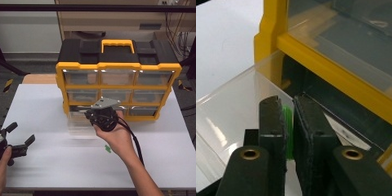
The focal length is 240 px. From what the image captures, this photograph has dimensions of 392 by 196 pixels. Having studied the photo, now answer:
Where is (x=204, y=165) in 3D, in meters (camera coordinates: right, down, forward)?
(-0.054, 0.041, 0.137)

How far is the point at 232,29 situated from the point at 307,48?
26.4cm

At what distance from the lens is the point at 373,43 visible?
0.147m

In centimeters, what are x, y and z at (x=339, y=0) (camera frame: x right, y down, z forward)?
(2.7, -6.0, 15.1)

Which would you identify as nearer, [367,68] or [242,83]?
[367,68]

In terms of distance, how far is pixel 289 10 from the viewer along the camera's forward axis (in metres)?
0.177

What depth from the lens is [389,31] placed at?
138 millimetres

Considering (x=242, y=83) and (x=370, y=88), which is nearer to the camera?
(x=370, y=88)

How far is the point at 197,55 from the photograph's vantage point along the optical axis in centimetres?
35.4

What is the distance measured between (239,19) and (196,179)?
0.991 ft

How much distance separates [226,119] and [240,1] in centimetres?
35.5

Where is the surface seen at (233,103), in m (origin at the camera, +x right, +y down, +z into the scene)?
(-0.048, 0.004, 0.186)

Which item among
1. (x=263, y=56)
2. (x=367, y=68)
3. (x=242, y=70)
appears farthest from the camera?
(x=242, y=70)

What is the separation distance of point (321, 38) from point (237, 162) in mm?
127

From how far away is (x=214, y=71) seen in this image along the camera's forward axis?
333 millimetres

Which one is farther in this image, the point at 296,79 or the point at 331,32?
the point at 296,79

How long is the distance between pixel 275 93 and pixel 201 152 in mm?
74

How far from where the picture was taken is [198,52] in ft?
1.180

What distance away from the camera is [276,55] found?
0.657ft

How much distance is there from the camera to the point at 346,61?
0.166 meters

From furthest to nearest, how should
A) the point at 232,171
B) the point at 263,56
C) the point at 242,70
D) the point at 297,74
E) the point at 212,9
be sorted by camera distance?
1. the point at 212,9
2. the point at 242,70
3. the point at 297,74
4. the point at 263,56
5. the point at 232,171

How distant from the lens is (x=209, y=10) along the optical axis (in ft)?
1.441
